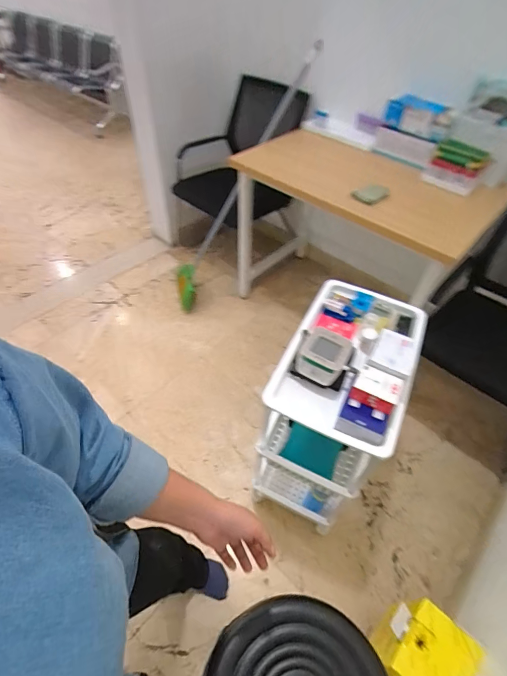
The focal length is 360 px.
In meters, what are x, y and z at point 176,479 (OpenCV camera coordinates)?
(-0.090, 0.165, 0.416)

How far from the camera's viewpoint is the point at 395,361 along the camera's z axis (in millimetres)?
707

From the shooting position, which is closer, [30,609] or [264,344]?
[30,609]

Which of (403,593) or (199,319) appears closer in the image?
(403,593)

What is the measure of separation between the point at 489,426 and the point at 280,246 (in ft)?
4.06

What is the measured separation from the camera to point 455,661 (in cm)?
72.7

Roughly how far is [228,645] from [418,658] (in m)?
0.45

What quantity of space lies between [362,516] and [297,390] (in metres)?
0.70

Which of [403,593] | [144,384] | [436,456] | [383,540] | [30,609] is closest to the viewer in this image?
[30,609]

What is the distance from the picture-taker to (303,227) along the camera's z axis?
181.6cm

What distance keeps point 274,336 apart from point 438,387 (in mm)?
724

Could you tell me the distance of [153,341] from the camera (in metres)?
1.67

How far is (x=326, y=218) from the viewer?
5.805ft

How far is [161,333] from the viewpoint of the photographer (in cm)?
168.6

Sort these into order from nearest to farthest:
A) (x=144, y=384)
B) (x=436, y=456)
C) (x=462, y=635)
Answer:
(x=462, y=635)
(x=436, y=456)
(x=144, y=384)

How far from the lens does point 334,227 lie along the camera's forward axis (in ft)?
5.94

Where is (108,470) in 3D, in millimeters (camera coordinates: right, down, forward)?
(-149, 136, 365)

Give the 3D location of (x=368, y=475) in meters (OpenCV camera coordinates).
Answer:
(0.408, 0.491, 1.273)

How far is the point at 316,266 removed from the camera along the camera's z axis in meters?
2.03

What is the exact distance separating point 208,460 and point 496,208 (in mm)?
1413

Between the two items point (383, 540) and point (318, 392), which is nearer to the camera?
point (318, 392)

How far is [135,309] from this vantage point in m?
1.78

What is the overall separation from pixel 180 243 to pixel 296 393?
157.7 cm
